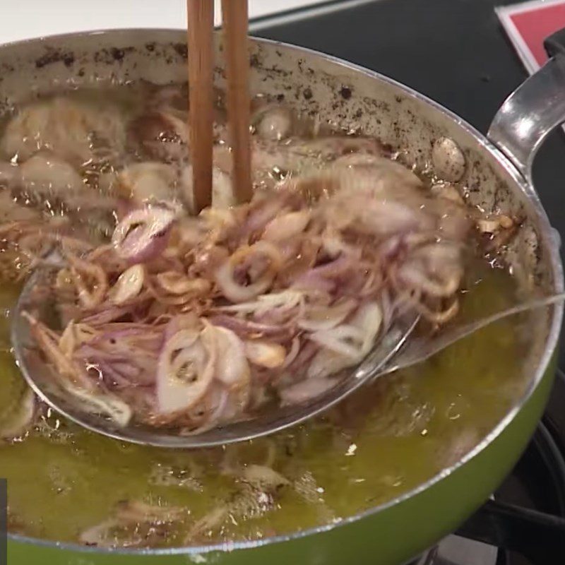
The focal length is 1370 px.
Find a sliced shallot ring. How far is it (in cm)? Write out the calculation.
Location: (171, 380)
Endpoints: (170, 413), (197, 331)
Size in the image = √((197 - 170)² + (413 - 331)²) = 86 px
True size ≈ 2.8 cm
Distance = focal length · true size / size in the image = 1370 · 2.8 / 86 = 44.6 cm
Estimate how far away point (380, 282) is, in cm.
47.1
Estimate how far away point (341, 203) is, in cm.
49.6
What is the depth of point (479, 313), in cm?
47.7
